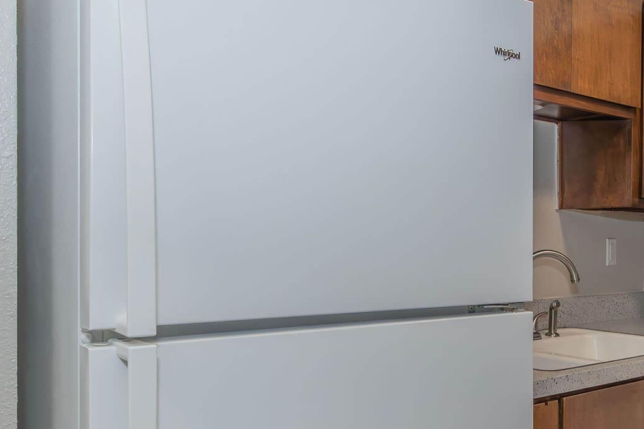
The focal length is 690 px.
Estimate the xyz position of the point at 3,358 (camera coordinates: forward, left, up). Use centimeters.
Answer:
(110, 46, -22)

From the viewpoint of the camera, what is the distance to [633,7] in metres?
2.28

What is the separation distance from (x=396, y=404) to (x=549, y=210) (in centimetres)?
156

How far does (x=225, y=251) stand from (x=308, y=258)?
0.41 ft

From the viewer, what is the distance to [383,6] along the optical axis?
110 centimetres

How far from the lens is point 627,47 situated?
7.35 feet

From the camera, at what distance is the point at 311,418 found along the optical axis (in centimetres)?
100

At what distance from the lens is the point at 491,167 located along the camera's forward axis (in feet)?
4.02

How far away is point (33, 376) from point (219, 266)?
477 millimetres

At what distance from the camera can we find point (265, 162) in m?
0.99

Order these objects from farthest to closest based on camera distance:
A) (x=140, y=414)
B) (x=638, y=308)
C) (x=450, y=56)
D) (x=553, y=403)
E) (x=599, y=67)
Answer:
1. (x=638, y=308)
2. (x=599, y=67)
3. (x=553, y=403)
4. (x=450, y=56)
5. (x=140, y=414)

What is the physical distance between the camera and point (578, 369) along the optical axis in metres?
1.62

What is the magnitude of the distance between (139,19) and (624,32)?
1855 mm

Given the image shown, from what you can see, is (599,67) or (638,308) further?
(638,308)

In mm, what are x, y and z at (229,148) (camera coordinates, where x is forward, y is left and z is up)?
(962, 117, 87)

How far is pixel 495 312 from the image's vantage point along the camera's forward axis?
49.5 inches

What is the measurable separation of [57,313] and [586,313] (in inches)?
78.5

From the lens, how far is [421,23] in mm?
1143

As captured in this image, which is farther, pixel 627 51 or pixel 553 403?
pixel 627 51

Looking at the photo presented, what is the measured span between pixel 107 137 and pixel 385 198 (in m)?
0.41

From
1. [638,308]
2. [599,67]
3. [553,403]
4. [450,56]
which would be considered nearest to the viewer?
[450,56]

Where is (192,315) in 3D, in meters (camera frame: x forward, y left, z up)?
(0.93, 0.16, -0.13)

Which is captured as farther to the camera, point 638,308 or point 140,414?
point 638,308
